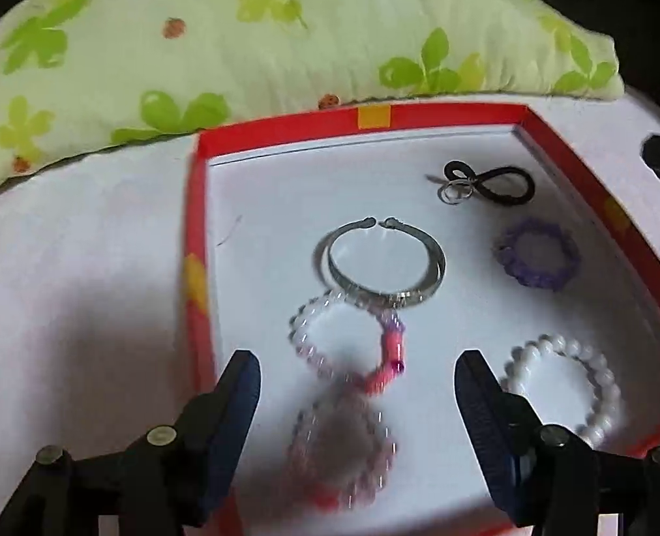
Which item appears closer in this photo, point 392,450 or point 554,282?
point 392,450

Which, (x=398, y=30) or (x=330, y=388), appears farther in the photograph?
(x=398, y=30)

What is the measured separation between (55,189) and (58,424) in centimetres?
20.0

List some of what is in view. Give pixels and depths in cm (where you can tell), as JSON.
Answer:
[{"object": "green leaf-print pillow", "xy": [251, 24], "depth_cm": 27.5}, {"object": "white pearl bracelet", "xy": [561, 389]}, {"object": "clear-and-pink bead bracelet", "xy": [349, 343]}, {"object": "silver bangle", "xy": [385, 262]}, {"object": "purple bracelet", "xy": [536, 253]}, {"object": "red-rimmed tray", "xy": [649, 278], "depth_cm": 19.9}]

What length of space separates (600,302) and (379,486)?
6.63 inches

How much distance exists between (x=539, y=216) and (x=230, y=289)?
0.665 ft

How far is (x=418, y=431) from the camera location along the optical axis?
0.162m

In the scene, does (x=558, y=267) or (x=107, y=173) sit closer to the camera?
(x=558, y=267)

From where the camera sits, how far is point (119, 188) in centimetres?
26.6

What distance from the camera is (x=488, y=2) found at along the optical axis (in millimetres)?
307

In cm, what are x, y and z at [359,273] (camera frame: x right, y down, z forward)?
(1.6, 0.3, 21.3)

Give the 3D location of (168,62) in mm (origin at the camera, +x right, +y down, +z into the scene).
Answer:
(-128, -157, 264)

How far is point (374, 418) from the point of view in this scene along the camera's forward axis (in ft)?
0.545

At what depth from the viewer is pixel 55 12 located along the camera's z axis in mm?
246

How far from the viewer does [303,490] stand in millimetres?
146

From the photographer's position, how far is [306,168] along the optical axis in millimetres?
265

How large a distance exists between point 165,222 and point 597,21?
1108mm

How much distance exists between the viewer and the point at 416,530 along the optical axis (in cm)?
13.5
